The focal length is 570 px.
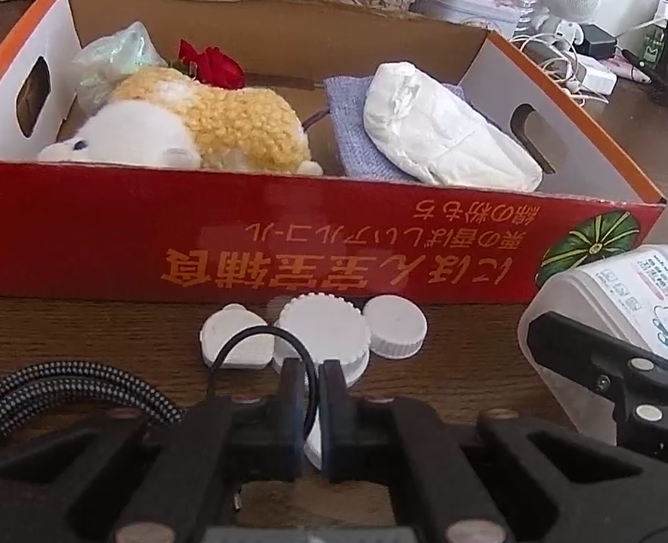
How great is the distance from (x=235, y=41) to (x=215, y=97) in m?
0.144

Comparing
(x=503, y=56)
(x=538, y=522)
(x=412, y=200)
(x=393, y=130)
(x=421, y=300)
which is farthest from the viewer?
(x=503, y=56)

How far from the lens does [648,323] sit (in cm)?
17.0

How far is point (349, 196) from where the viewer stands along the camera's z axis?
0.661 feet

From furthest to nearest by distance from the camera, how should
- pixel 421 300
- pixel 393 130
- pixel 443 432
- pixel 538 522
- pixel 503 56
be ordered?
pixel 503 56 > pixel 393 130 > pixel 421 300 > pixel 443 432 > pixel 538 522

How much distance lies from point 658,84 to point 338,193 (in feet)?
2.348

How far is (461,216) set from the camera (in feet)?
0.724

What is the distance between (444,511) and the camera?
0.066 metres

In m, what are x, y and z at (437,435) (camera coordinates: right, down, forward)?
(0.017, 0.027, 0.089)

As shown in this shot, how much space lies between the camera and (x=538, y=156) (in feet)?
1.146

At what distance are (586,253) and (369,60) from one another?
0.228 metres

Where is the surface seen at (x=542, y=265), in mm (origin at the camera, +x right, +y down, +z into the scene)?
(100, -2, 258)

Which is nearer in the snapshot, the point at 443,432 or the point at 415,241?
the point at 443,432

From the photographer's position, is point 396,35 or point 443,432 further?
point 396,35

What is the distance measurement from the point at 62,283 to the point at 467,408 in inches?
6.75

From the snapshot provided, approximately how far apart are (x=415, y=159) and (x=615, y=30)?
0.643 m

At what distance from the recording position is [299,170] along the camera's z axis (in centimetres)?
26.5

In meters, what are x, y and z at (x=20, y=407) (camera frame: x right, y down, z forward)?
(-0.105, 0.047, 0.165)

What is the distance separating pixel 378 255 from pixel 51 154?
0.447 feet

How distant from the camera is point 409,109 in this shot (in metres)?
0.294

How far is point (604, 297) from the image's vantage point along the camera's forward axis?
0.176 m

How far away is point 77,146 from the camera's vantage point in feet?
0.647

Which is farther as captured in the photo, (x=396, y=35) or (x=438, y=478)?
(x=396, y=35)
